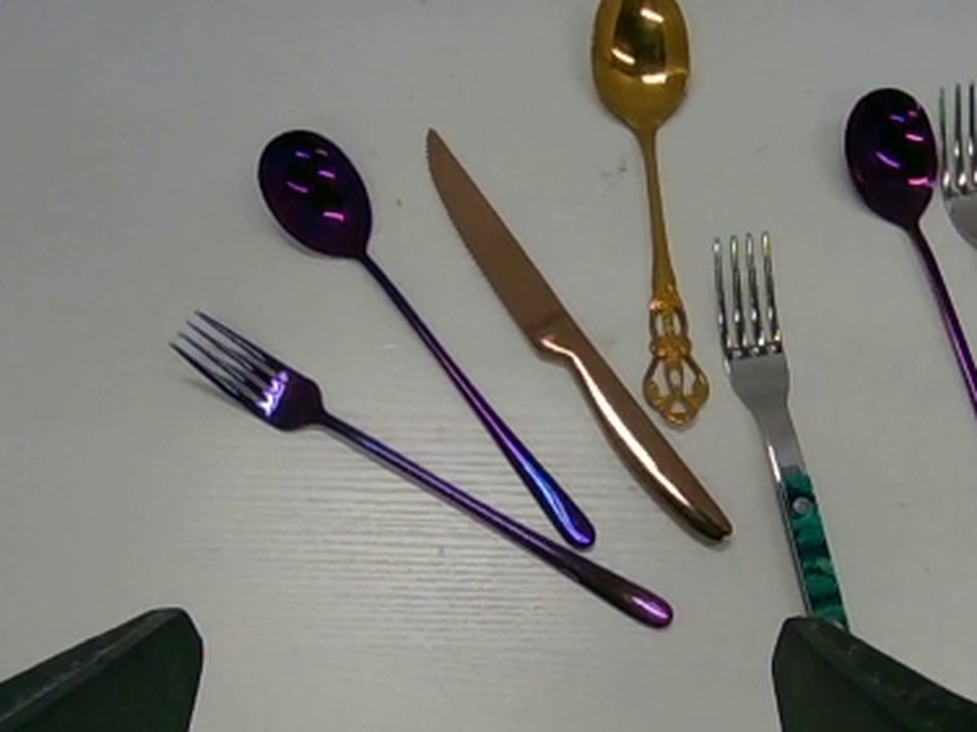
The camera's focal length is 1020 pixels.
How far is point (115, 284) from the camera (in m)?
0.414
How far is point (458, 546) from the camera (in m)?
0.378
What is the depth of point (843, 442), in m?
0.389
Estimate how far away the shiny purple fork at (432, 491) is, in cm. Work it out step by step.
Physical span: about 21.6 cm
Edge pixels: (181, 334), (650, 628)
Apparent span = sqrt((650 - 181)^2 + (628 - 334)^2) = 554 px
Distance = focal length * physical span / apparent span = 1020 * 21.6 / 554 = 39.8 cm
